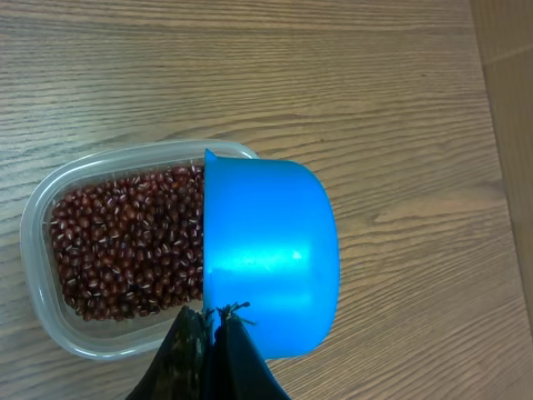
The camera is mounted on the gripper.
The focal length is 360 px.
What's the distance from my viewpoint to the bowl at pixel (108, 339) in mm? 202mm
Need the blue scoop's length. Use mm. 68mm
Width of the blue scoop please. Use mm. 43mm
